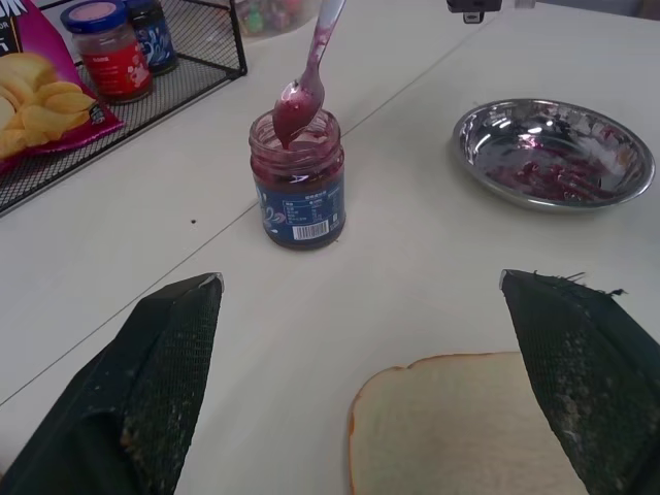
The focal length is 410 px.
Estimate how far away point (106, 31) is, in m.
0.372
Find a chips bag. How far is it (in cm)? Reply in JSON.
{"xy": [52, 112], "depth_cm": 32.3}
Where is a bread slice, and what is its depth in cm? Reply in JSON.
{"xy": [446, 425], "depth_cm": 18.9}
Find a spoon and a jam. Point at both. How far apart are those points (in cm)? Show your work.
Spoon: at (299, 103), depth ≈ 22.0 cm
Jam: at (299, 179), depth ≈ 23.2 cm
Gap in the image plane ≈ 4.0 cm
Depth gap = 23.2 − 22.0 = 1.2 cm
Distance = √(gap in the image plane² + depth gap²) = √(4.0² + 1.2²) = 4.2 cm
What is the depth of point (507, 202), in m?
0.301
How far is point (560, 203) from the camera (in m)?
0.270
